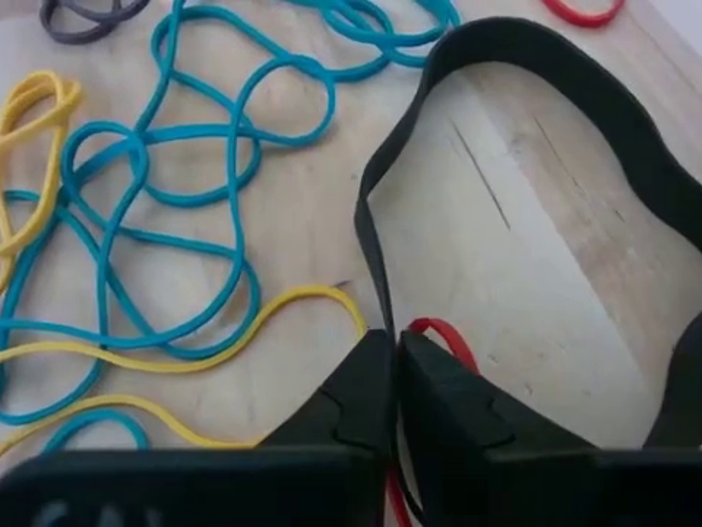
point (692, 138) camera depth:
14 cm
distance point (603, 236) to point (151, 38):
14 cm
camera proximity point (578, 312) vs point (151, 38):
point (578, 312)
est. distance point (557, 283) to point (236, 318):
8 cm
